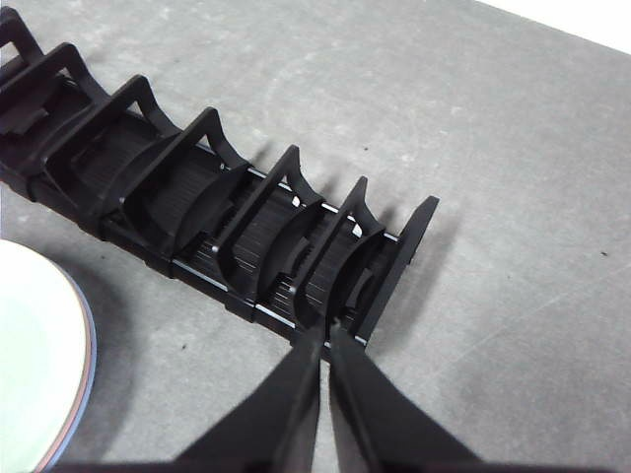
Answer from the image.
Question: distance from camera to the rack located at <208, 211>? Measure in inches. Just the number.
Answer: 14.0

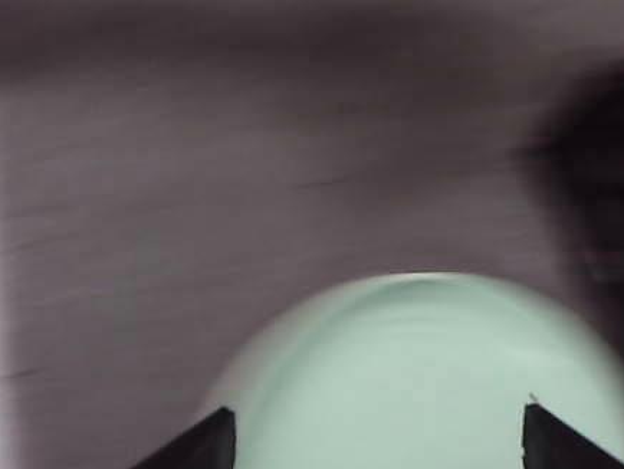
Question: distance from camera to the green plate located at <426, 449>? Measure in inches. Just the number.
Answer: 11.0

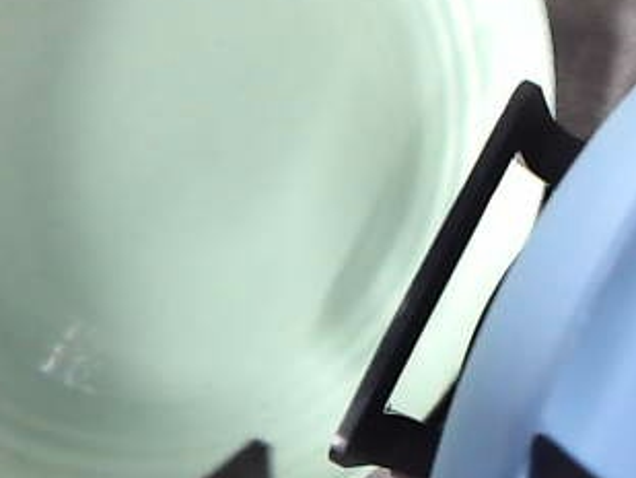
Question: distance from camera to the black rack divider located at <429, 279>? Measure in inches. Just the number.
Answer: 8.7

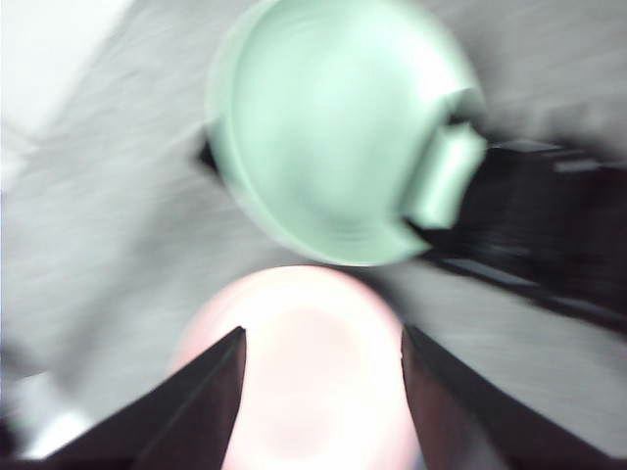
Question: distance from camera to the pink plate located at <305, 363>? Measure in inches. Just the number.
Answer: 14.2

